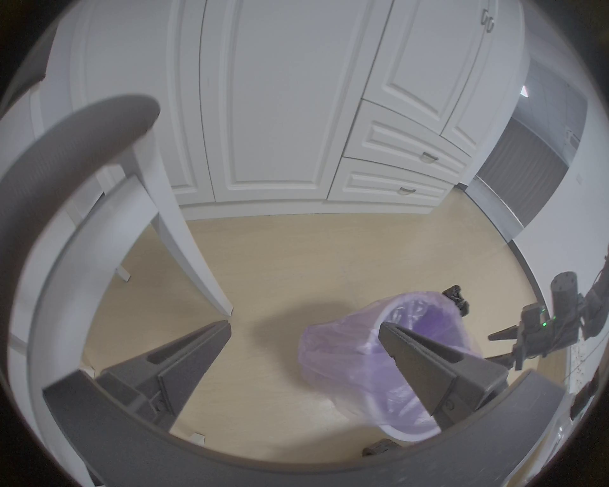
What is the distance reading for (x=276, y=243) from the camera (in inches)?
21.80

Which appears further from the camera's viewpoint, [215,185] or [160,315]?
[215,185]

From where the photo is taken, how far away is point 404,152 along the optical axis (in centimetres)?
49.9

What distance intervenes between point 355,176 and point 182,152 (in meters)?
0.55

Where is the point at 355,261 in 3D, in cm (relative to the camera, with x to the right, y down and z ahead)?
(17.9, 6.1, 56.8)

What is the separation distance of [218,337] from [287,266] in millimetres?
432

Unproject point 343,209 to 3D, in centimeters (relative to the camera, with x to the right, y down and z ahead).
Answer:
(16.9, -15.4, 70.0)

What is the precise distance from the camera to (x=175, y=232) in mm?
143

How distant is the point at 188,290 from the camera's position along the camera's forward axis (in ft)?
1.29

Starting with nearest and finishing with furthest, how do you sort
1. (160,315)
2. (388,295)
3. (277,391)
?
(277,391)
(160,315)
(388,295)

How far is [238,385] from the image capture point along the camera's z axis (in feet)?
0.93

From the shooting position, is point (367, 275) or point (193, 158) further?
point (367, 275)

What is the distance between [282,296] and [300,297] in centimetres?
5.0

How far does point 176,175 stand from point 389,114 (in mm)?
657

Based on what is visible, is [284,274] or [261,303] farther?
[284,274]

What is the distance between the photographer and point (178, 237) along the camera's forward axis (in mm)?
149

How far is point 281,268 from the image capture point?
50.0 cm

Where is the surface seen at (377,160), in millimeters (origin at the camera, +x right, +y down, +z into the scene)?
(256, -295, 513)

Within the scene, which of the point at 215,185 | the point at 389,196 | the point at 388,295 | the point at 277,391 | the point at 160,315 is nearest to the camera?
the point at 277,391

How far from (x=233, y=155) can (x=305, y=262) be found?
385mm

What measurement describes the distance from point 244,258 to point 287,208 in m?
0.26

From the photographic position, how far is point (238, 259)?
0.49 meters

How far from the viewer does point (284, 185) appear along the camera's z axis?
1.736 feet
